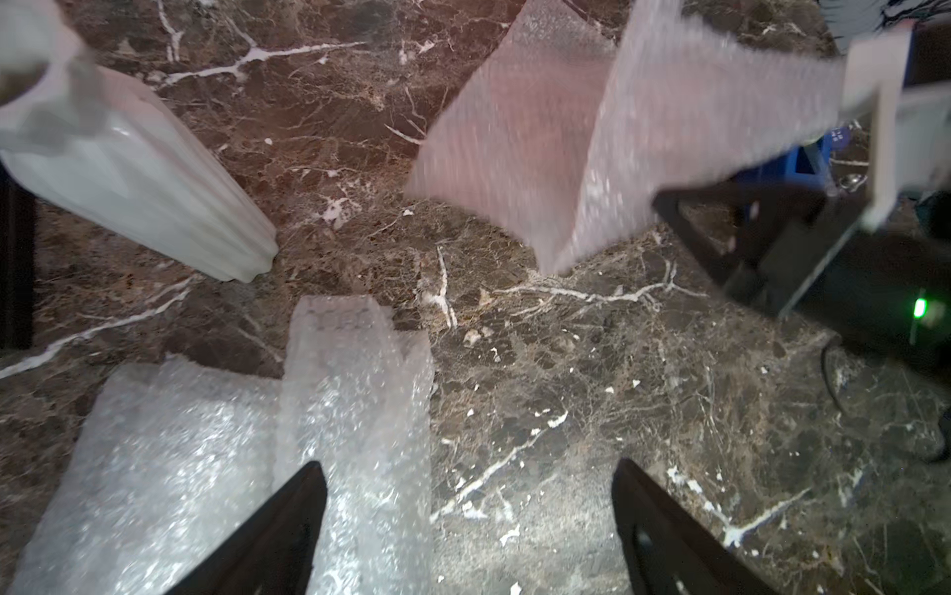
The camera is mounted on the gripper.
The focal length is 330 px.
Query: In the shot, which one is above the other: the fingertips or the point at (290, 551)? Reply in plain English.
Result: In the shot, the fingertips are above the point at (290, 551).
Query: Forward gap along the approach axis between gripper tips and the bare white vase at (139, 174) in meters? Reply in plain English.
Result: Something like 0.085m.
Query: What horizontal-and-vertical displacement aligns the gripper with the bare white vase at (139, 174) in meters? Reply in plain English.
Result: It needs 0.140m to the left and 0.065m up.
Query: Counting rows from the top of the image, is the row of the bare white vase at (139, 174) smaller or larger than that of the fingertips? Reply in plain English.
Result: The row number is smaller for the bare white vase at (139, 174).
